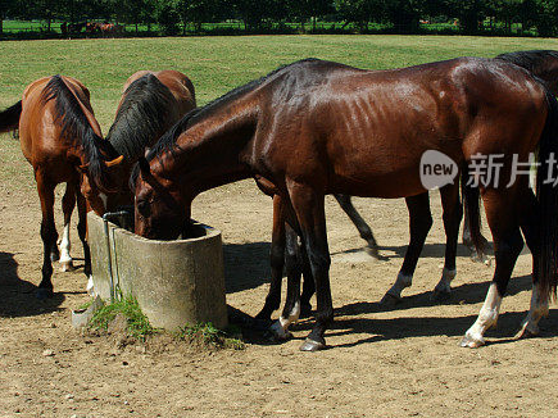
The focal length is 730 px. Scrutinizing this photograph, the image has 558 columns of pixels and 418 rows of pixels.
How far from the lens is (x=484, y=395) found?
5.23 meters

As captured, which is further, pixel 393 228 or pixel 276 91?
pixel 393 228

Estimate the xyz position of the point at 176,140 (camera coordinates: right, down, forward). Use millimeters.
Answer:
(-903, -604, 6308)

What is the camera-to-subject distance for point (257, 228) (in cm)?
1052

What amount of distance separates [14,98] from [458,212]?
772 inches

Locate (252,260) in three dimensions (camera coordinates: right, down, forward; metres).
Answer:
(-0.34, 0.64, 9.07)

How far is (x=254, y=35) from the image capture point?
228ft

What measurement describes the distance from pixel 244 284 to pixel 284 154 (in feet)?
7.98

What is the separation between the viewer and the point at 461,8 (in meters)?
77.4

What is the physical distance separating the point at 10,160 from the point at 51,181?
7.18 metres

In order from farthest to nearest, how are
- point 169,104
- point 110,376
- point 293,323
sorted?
point 169,104
point 293,323
point 110,376

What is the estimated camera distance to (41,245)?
9.35 meters

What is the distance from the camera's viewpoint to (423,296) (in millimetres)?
7781

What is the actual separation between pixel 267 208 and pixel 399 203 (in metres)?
2.13

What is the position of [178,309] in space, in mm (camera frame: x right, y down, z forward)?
(-832, 833, 6010)

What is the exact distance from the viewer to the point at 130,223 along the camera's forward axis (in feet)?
23.2

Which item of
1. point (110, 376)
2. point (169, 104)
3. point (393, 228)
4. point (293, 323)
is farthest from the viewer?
point (393, 228)

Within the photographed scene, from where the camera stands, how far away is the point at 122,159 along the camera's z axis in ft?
22.9

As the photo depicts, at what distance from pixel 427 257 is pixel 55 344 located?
4.83 m

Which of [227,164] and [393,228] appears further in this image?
[393,228]

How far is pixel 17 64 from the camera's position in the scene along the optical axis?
112ft

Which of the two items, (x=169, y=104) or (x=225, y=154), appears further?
(x=169, y=104)

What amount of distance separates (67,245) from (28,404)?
13.3 feet
